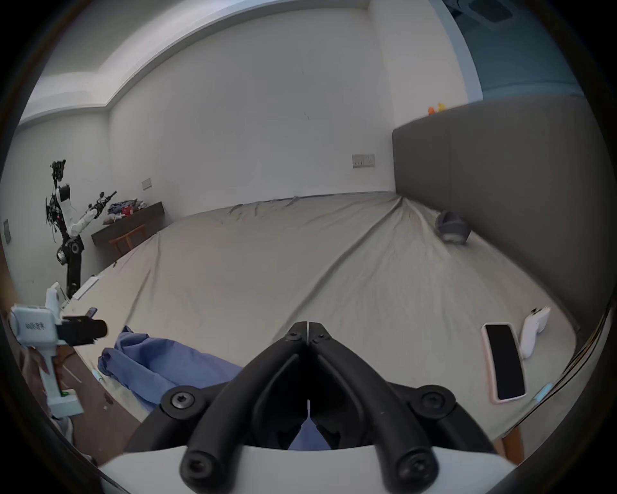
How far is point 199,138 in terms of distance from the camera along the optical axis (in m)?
1.214

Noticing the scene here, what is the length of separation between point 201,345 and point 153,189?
2.029 meters

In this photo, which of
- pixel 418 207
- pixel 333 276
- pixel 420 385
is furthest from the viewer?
pixel 418 207

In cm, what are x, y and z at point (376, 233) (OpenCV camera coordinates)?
(24.4, -5.1, 62.2)

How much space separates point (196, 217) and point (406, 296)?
157.8cm

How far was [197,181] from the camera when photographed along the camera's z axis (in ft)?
4.563

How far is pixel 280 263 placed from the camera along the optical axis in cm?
51.9

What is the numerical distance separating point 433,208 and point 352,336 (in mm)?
834

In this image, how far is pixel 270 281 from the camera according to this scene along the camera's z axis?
44.4 centimetres

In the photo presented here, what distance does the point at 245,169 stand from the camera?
4.403 feet

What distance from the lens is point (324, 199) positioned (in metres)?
1.229

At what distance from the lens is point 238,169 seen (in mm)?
1343

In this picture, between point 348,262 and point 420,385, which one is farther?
point 348,262

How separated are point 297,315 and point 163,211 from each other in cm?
201.9

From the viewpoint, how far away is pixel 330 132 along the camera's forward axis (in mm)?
1186

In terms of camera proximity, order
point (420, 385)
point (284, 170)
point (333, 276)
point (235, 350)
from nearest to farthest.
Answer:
1. point (420, 385)
2. point (235, 350)
3. point (333, 276)
4. point (284, 170)

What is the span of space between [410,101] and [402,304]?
1228 millimetres

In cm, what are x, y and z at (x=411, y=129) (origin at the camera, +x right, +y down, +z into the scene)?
(60.5, -68.9, 81.1)

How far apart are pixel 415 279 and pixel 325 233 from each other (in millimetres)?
377

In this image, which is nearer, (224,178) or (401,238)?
(401,238)

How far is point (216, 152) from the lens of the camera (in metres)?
1.277

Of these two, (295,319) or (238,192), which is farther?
(238,192)

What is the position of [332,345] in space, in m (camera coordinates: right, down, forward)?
(0.012, 0.047, 0.079)
